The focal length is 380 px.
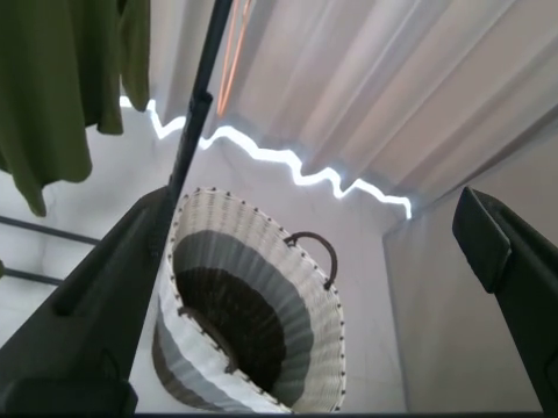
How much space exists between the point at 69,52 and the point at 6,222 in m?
0.759

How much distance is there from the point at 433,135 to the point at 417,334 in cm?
75.7

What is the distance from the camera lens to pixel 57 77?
1.877ft

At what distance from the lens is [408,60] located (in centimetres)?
121.5

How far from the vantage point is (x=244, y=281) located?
1.074 meters

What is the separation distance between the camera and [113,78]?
710 millimetres

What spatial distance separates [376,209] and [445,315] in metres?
0.613

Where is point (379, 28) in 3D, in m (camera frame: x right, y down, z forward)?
(0.311, -0.556, 1.137)

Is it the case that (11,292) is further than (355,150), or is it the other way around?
(355,150)

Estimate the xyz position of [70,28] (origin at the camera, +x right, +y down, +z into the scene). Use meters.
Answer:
(-0.296, -0.258, 0.536)

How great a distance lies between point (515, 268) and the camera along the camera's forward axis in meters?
0.150

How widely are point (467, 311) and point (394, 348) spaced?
325 mm

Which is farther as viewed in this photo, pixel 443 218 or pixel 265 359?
pixel 443 218

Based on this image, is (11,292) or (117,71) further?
(11,292)

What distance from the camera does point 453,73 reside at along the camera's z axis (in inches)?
48.30

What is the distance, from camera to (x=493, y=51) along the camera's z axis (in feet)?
3.807

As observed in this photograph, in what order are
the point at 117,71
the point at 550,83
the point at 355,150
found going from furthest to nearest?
the point at 355,150
the point at 550,83
the point at 117,71

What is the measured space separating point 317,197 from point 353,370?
70.6 cm

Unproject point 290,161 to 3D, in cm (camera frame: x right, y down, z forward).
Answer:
(5.3, -21.0, 165.5)

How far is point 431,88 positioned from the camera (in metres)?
1.253

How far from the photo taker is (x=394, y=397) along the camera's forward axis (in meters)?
1.260

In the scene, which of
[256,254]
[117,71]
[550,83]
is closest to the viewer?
[117,71]

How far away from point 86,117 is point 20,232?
0.555 metres
